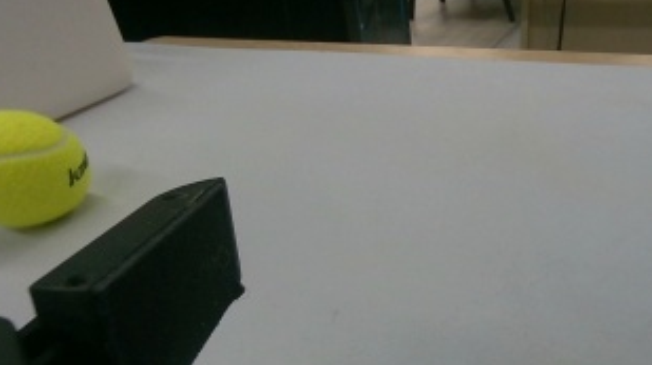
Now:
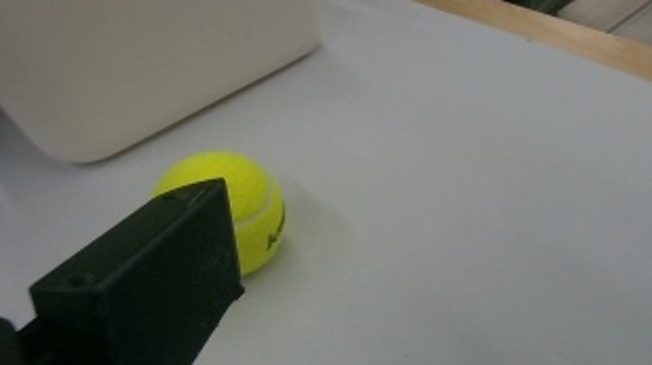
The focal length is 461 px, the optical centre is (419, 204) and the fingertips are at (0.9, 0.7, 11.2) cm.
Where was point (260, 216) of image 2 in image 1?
[56, 149]
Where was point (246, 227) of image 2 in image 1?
[40, 156]
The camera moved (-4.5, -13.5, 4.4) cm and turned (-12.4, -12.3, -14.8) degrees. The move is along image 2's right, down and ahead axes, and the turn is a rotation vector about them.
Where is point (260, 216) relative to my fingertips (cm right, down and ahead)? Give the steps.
Match in image 1: (56, 149)
Lens distortion: small
With the camera's turn undone = (56, 149) rotated by (12.4, 12.3, 14.8) degrees = (212, -17)
Shift in y = -17 − 216 = -233 px
Pixels from centre = -17 − 204 = -221 px
Depth = (focal length × move down − pixels from centre × move ahead) / shift = (461 × (-13.5) − (-221) × 4.4) / (-233) = (-6223.5 − (-972.4)) / (-233) = -5251.1 / (-233) = 22.5 cm
Right of the camera = (x − centre x) × depth / focal length = (260 − 419) × 22.5 / 461 = -7.8 cm
Down from the camera = (y − centre y) × depth / focal length = (216 − 204) × 22.5 / 461 = 0.6 cm
From the fingertips = (right, down, depth) − fingertips = (-7.8, 0.6, 22.5) − (0.9, 0.7, 11.2) = (-8.7, -0.1, 11.3) cm
Is that point where the fingertips would close? no
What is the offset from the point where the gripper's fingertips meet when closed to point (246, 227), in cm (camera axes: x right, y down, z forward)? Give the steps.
Match in image 1: (40, 156)
Lens distortion: small
With the camera's turn undone = (40, 156) rotated by (12.4, 12.3, 14.8) degrees = (198, -13)
Shift in y = -13 − 227 = -240 px
Pixels from centre = -13 − 204 = -217 px
Depth = (focal length × move down − pixels from centre × move ahead) / shift = (461 × (-13.5) − (-217) × 4.4) / (-240) = (-6223.5 − (-954.8)) / (-240) = -5268.7 / (-240) = 22.0 cm
Right of the camera = (x − centre x) × depth / focal length = (246 − 419) × 22.0 / 461 = -8.3 cm
Down from the camera = (y − centre y) × depth / focal length = (227 − 204) × 22.0 / 461 = 1.1 cm
From the fingertips = (right, down, depth) − fingertips = (-8.3, 1.1, 22.0) − (0.9, 0.7, 11.2) = (-9.2, 0.4, 10.8) cm
Is that point where the fingertips would close? no
